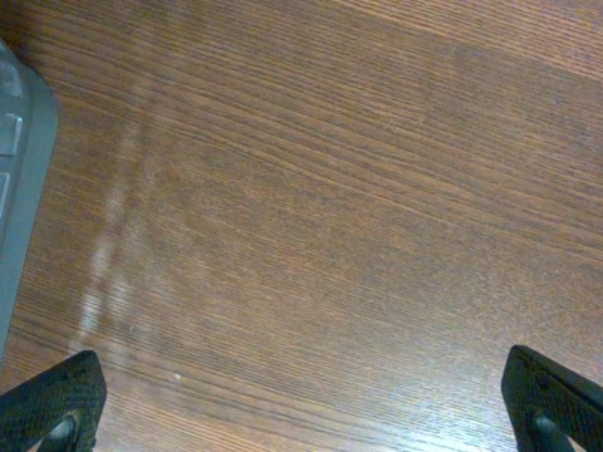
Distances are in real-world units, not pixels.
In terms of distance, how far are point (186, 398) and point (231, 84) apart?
0.684 ft

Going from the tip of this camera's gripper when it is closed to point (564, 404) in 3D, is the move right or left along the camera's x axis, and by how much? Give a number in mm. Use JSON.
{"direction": "right", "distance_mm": 48}

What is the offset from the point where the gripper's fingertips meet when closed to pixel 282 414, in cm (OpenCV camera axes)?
(-1.3, 9.1, 17.3)

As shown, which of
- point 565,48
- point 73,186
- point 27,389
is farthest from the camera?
point 73,186

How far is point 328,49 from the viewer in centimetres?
25.3

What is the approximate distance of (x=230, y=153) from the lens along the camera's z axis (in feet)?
0.86

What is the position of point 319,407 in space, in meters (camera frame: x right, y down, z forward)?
(0.012, 0.119, 0.265)

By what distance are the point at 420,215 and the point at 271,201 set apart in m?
0.09

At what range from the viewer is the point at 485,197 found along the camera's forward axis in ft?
0.82

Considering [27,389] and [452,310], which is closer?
[27,389]

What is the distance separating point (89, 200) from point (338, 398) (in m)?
0.21

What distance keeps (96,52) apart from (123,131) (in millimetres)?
54

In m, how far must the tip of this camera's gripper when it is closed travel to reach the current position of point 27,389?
0.05

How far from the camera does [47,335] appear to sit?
27.9 cm

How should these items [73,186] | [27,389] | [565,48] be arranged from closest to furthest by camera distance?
1. [27,389]
2. [565,48]
3. [73,186]

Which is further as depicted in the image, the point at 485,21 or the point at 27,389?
the point at 485,21

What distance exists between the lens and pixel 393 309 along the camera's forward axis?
10.15 inches

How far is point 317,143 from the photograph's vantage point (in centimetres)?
25.6

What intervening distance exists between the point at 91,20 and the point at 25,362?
0.23 m

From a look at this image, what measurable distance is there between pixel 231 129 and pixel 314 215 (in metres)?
0.08

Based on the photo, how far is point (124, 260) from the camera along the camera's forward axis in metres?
0.27

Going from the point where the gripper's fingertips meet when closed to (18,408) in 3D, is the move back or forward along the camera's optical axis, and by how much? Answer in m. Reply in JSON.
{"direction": "back", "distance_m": 0.026}

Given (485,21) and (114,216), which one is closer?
(485,21)

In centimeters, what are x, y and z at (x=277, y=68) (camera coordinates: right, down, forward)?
(-1.5, -9.9, 25.6)

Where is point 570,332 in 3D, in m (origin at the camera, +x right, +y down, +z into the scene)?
(0.167, 0.066, 0.249)

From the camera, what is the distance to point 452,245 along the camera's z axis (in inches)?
9.95

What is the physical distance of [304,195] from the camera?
0.848ft
